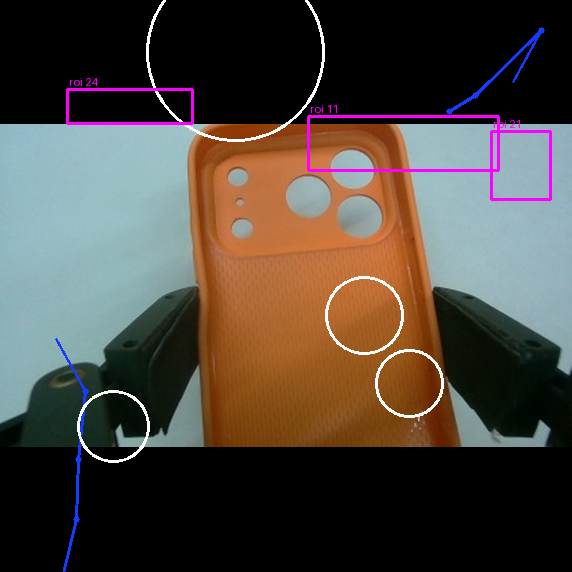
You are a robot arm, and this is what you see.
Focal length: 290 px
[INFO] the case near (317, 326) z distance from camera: 8.9 centimeters
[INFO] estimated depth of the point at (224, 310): 9.1 centimeters
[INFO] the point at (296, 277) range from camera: 9.2 centimeters
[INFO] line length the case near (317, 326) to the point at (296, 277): 1.6 centimeters
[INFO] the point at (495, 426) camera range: 6.4 centimeters
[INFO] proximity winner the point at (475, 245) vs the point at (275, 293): the point at (275, 293)
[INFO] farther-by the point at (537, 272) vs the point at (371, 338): 5.7 centimeters
